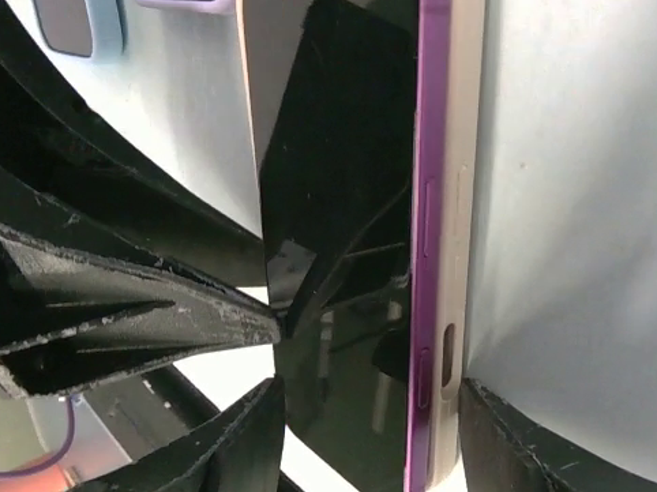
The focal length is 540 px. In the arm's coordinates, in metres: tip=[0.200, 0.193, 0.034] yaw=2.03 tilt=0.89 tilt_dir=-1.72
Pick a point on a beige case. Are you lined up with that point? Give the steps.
Beige case: at (453, 329)
Spot straight below the gripper: (371, 386)
Offset right in the picture ≈ 0.019 m
Offset up in the picture ≈ 0.021 m
Picture right, in the arm's axes = (cos(yaw), sin(yaw)) = (cos(2.03), sin(2.03)) = (-0.443, 0.896)
Picture up, in the arm's axes = (-sin(yaw), cos(yaw)) = (-0.896, -0.443)
Move = offset right × picture right + offset up × picture up = 0.019 × (-0.443, 0.896) + 0.021 × (-0.896, -0.443) = (-0.027, 0.008) m
New position = tip + move = (0.200, 0.193) + (-0.027, 0.008) = (0.173, 0.201) m
Length of the move = √((-0.027)² + 0.008²) = 0.028 m
Lined up (within 0.02 m)? 0.028 ≥ 0.02, so no
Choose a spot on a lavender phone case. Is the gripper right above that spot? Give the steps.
Lavender phone case: at (434, 17)
Spot straight below the gripper: (371, 386)
Offset right in the picture ≈ 0.017 m
Offset up in the picture ≈ 0.090 m
Picture right, in the arm's axes = (cos(yaw), sin(yaw)) = (cos(2.03), sin(2.03)) = (-0.443, 0.896)
Picture up, in the arm's axes = (-sin(yaw), cos(yaw)) = (-0.896, -0.443)
Move = offset right × picture right + offset up × picture up = 0.017 × (-0.443, 0.896) + 0.090 × (-0.896, -0.443) = (-0.088, -0.025) m
New position = tip + move = (0.200, 0.193) + (-0.088, -0.025) = (0.112, 0.168) m
Length of the move = √((-0.088)² + (-0.025)²) = 0.091 m
Lined up (within 0.02 m)? 0.091 ≥ 0.02, so no
